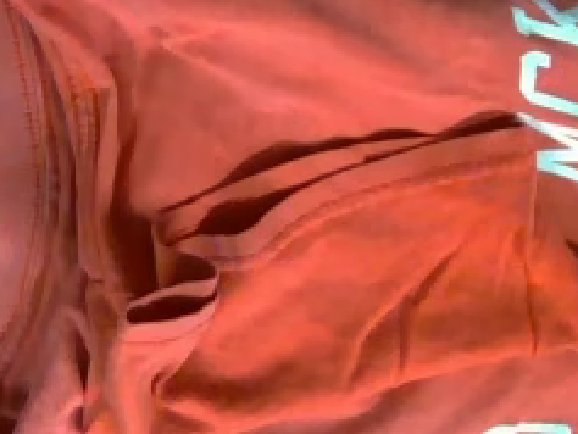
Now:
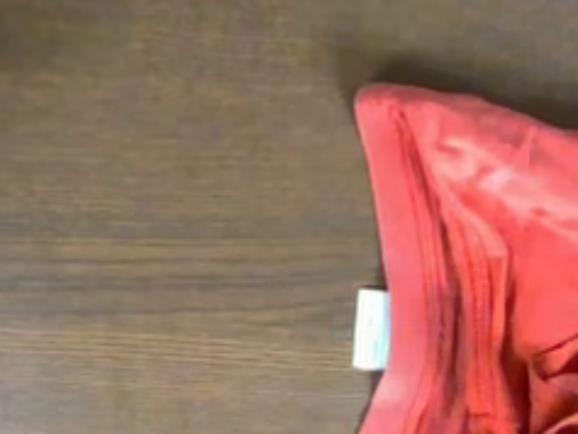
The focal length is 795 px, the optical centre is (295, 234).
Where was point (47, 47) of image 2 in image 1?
out of view
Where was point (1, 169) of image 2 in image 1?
out of view
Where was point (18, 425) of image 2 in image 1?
out of view
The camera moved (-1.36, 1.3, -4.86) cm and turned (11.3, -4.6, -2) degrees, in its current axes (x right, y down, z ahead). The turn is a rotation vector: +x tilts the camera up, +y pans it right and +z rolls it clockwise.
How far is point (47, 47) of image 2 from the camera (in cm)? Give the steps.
In image 1: out of view, so can't triangulate
Depth by eye: about 31.5 cm
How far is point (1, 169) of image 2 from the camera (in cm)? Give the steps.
In image 1: out of view, so can't triangulate
Depth by eye: about 32.0 cm
